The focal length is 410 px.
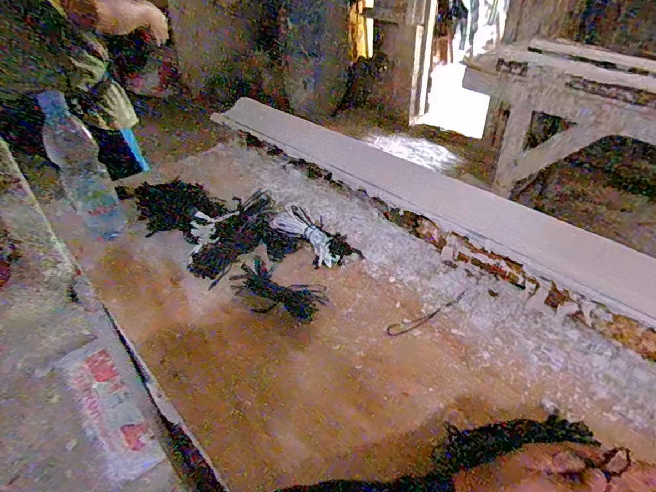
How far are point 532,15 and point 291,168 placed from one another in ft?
5.80

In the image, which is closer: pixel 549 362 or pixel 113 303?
pixel 549 362

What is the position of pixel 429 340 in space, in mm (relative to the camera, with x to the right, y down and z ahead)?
(131, 121, 530)

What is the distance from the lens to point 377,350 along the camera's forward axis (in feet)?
1.70

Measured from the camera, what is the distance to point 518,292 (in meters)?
0.58

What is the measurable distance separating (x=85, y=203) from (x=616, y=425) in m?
0.78

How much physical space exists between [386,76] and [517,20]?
2.884ft

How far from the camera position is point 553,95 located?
1.27 meters

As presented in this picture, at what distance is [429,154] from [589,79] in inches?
52.92

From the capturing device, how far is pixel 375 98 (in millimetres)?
2754

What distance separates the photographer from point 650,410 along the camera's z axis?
1.473ft

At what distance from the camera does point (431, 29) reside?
2.40m

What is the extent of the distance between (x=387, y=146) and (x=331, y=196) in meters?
1.91

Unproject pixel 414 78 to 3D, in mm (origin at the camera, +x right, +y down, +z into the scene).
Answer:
(546, -1056, 2580)

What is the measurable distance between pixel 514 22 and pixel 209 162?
1916 millimetres

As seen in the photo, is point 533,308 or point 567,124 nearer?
point 533,308

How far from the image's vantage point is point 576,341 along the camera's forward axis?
522 millimetres

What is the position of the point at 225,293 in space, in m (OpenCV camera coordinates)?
(-0.146, 0.068, 0.582)

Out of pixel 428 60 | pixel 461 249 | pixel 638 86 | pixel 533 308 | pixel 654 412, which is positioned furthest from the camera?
pixel 428 60

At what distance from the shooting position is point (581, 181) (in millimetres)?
1365

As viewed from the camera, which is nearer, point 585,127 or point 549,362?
point 549,362

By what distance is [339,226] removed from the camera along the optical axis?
27.63 inches

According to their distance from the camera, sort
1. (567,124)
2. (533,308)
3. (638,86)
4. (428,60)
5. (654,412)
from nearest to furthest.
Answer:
(654,412), (533,308), (638,86), (567,124), (428,60)
